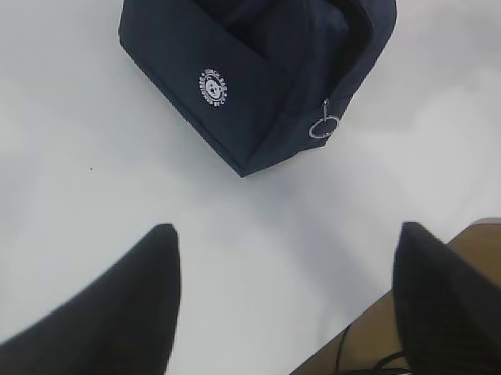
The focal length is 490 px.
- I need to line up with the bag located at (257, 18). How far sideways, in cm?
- 2.1 cm left
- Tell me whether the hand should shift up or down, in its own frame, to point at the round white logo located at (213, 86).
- down
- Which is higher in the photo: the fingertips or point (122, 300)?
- the fingertips
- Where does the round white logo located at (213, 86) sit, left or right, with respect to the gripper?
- left
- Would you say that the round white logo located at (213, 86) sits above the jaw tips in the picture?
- yep
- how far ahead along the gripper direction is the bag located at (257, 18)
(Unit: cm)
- 28.2 cm
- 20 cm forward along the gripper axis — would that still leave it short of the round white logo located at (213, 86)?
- yep
